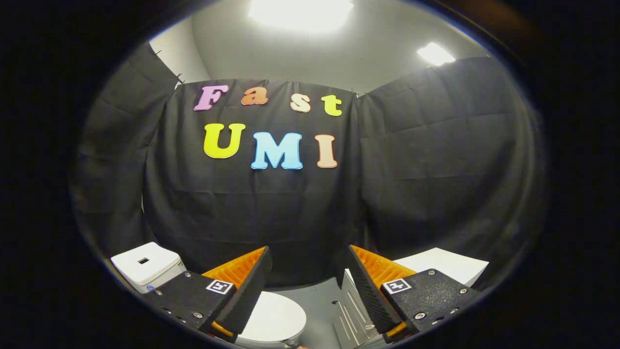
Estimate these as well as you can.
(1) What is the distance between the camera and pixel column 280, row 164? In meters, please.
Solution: Roughly 1.162 m from the viewpoint.
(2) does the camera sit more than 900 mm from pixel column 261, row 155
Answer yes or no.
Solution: yes
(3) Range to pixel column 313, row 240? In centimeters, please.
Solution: Estimated at 113.0 cm.
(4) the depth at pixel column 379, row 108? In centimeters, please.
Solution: That's 119.5 cm.
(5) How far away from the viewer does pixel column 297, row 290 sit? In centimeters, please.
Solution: Close to 101.4 cm.
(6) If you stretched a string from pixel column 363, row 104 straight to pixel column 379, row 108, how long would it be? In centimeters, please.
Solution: Best guess: 26.1 cm.
